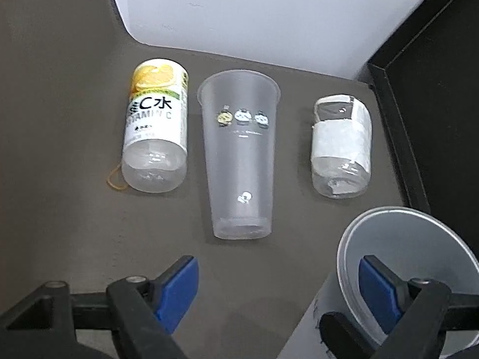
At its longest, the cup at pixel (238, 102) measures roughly 16 centimeters.
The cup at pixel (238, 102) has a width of 6 centimeters.
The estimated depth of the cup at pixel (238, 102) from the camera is 34 centimeters.
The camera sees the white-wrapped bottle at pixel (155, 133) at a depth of 30 centimeters.
